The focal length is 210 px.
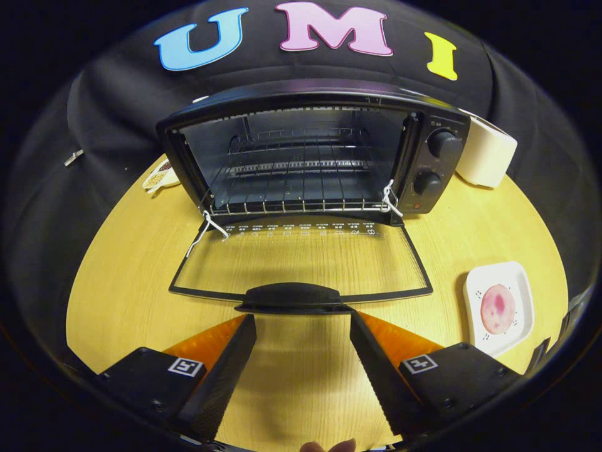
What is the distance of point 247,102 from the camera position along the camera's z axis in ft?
0.50

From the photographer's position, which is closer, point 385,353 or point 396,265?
point 385,353

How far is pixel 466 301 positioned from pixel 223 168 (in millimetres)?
425

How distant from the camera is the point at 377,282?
8.92 inches

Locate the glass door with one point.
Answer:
[300,260]

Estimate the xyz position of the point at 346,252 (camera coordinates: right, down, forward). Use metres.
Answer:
(0.059, 0.039, 0.260)

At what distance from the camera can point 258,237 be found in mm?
287

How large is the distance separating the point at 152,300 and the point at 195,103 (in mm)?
309

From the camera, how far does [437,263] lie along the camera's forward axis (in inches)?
9.27

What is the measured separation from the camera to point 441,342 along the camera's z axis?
161 millimetres

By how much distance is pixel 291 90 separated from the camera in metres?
0.15

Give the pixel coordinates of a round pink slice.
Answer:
[497,309]

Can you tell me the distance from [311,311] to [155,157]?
84.3cm

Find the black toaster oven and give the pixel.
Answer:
[312, 150]

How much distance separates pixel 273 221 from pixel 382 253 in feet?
0.54

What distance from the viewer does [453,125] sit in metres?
0.15

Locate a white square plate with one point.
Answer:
(516,276)

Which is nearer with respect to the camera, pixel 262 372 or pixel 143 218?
pixel 262 372

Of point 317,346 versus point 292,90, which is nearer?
point 292,90

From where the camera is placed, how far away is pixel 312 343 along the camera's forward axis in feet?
0.61

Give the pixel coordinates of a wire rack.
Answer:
[300, 204]

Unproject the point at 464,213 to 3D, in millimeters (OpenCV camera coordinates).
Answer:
(298, -31, 289)
